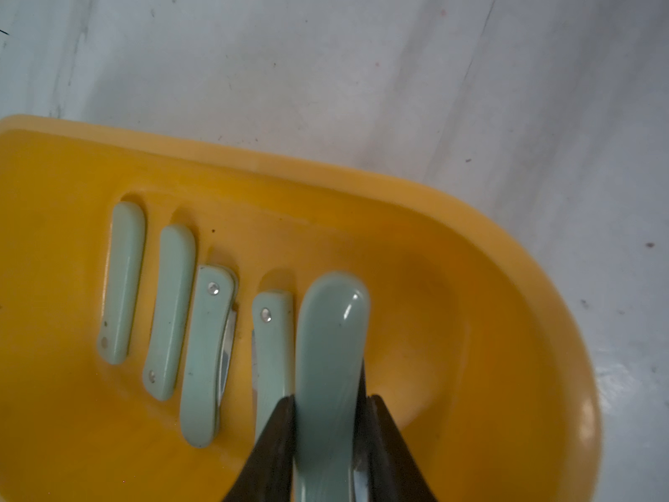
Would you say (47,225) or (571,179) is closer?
(571,179)

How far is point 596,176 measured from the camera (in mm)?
100

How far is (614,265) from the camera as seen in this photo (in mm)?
99

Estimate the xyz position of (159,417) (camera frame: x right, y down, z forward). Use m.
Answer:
(-0.103, 0.091, 0.163)

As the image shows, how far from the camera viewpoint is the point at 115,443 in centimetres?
14.8

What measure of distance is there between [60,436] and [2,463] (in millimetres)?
20

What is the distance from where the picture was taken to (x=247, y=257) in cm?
14.9

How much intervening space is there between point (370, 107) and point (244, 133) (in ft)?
0.220

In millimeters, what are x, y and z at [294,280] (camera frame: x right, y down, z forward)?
(-21, 14, 141)

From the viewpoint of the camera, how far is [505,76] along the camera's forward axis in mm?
109

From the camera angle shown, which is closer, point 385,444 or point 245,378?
point 385,444

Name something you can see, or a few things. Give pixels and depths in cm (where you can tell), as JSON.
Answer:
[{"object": "pale mint knife", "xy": [331, 348], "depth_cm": 8.3}, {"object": "yellow box", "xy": [245, 160]}]

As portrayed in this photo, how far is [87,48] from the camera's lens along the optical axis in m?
0.191

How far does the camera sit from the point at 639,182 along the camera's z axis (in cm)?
9.7

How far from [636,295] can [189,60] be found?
0.227 m

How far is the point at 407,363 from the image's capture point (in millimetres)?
124

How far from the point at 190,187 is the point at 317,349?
4.76 inches

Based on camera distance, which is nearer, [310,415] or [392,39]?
[310,415]
